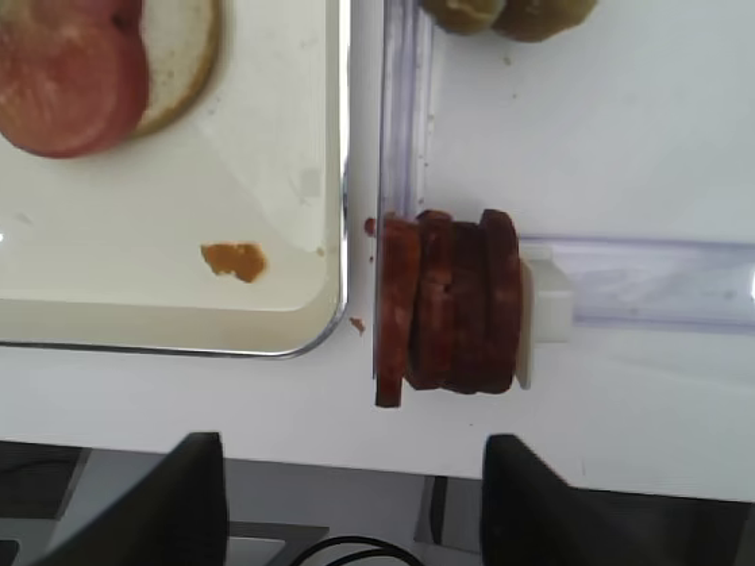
Where would the tray at pixel (73,253) land, top or bottom, once the image is given a quarter-turn counterclockwise? Answer: Bottom
Which side of the image is free of the tomato slice at pixel (61,77), left or right? Answer: Right
Would lifting the tray at pixel (73,253) straight up in the picture leave it on the right side of the image? Answer: No
